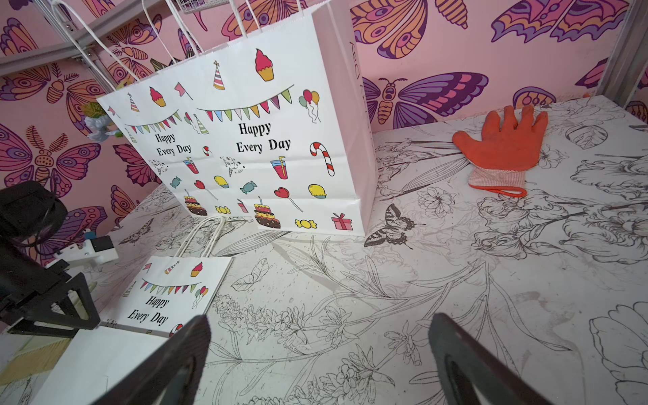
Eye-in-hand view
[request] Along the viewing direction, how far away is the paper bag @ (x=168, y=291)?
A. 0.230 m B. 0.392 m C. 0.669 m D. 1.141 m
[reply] B. 0.392 m
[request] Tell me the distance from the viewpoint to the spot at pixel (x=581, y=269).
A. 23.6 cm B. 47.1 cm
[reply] A. 23.6 cm
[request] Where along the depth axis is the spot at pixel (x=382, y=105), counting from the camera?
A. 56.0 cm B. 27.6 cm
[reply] A. 56.0 cm
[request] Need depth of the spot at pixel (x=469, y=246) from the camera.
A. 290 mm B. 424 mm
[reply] A. 290 mm
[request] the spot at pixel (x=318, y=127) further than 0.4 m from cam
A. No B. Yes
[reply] A. No
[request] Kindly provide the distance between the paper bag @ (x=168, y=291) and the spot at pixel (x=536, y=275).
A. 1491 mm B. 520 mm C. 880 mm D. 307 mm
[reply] B. 520 mm
